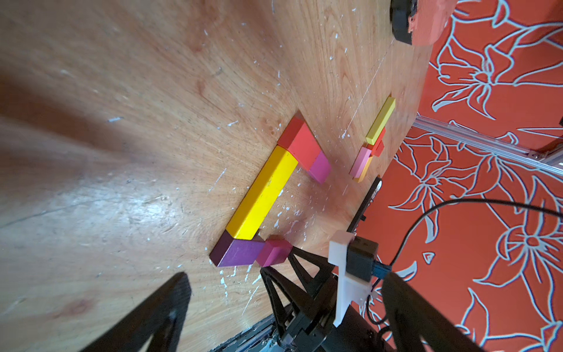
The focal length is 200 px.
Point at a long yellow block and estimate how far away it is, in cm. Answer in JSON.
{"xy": [261, 197], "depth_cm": 18.2}
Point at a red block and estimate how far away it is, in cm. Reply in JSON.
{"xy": [298, 141], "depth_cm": 18.9}
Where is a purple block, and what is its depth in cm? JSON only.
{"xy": [233, 252], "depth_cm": 18.5}
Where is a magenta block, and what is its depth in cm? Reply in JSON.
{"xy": [276, 250], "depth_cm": 26.5}
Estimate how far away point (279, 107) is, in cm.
17.1
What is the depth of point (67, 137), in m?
0.083
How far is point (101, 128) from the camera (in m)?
0.089
